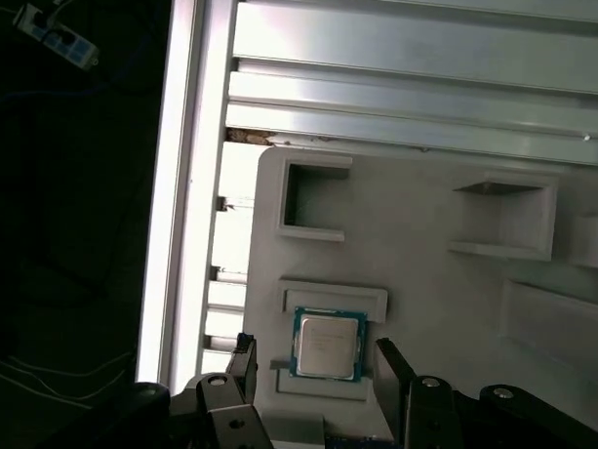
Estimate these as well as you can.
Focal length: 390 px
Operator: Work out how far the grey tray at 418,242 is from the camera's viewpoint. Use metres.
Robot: 0.212 metres or so.
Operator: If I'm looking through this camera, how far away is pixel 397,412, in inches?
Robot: It's roughly 4.4 inches from the lens.
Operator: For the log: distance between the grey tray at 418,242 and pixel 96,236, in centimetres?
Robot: Close to 107.1 centimetres.
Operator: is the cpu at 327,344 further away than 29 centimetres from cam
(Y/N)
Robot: N
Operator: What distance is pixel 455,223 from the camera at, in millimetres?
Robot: It's 211 millimetres away.
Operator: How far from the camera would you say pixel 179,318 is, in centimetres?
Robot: That's 22.3 centimetres.
